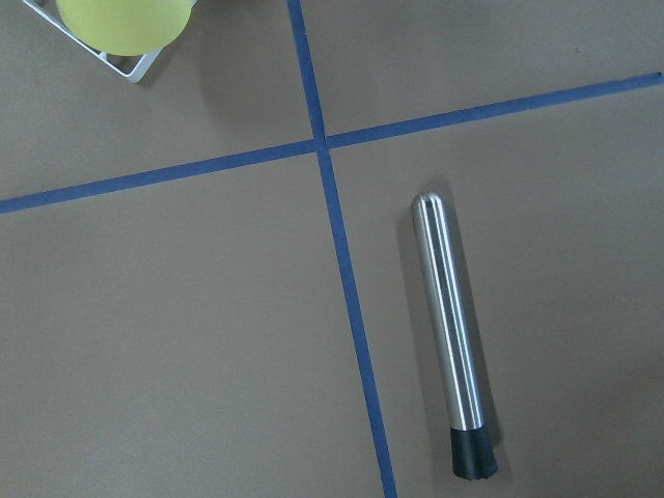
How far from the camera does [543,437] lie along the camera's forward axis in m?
0.37

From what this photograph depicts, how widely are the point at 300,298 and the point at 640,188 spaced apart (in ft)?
0.89

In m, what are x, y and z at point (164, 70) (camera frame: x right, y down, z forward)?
(-0.126, -0.137, 0.362)

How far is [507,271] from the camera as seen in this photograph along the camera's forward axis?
367 mm

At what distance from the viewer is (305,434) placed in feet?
1.20

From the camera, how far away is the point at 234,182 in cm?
36.4

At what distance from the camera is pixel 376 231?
0.37 m

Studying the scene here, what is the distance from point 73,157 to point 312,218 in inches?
7.32

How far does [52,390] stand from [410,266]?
0.942ft

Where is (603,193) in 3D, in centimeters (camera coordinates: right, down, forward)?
(20.6, -4.5, 36.7)

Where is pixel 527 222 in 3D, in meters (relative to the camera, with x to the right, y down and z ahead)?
(0.148, -0.022, 0.367)

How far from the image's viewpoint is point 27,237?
36.3 cm

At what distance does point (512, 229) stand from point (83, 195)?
325 millimetres

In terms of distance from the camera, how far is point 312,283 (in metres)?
0.37

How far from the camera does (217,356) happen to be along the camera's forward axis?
1.200 ft

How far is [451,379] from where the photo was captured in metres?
0.35

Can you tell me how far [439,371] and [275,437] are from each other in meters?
0.13

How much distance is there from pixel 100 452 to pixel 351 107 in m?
0.32
